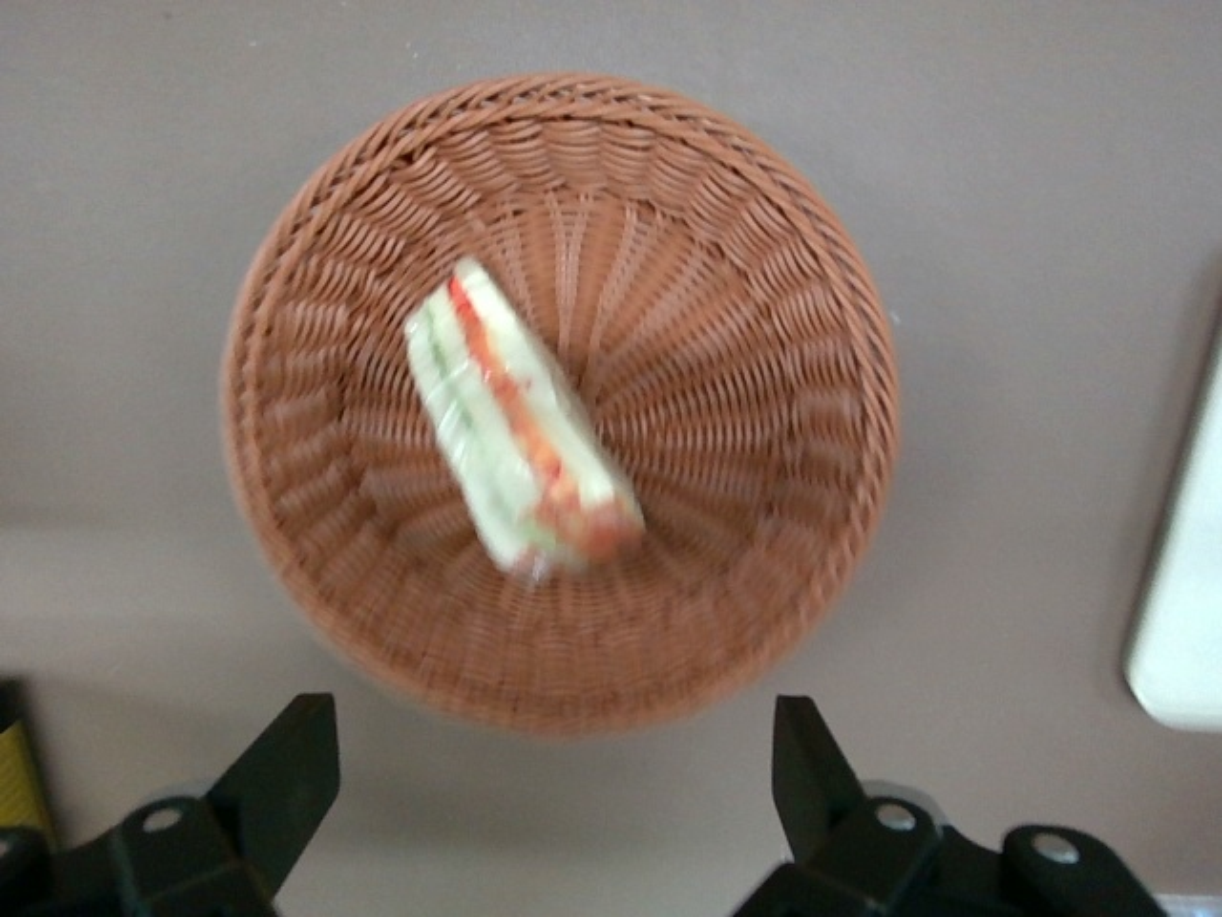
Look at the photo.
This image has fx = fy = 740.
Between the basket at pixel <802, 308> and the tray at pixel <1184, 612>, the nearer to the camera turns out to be the basket.
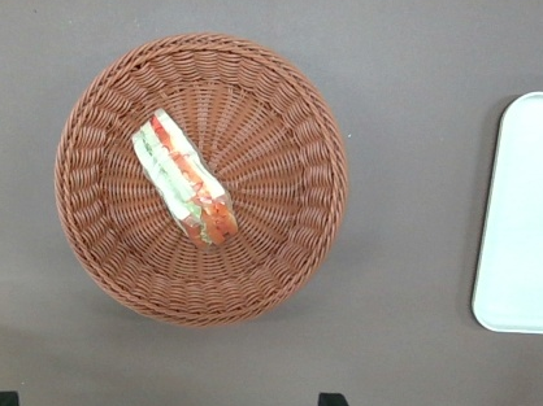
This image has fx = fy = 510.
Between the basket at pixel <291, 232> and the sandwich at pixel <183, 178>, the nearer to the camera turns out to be the sandwich.
